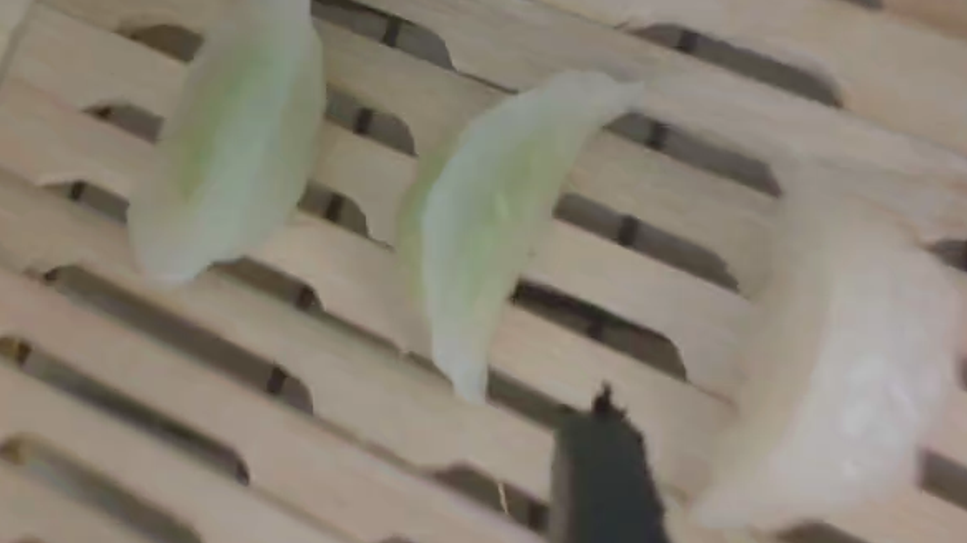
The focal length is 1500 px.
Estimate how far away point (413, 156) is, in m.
0.23
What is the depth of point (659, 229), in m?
0.22
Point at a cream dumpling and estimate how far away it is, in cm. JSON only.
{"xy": [845, 373], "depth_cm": 20.0}
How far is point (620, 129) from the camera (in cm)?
22.4
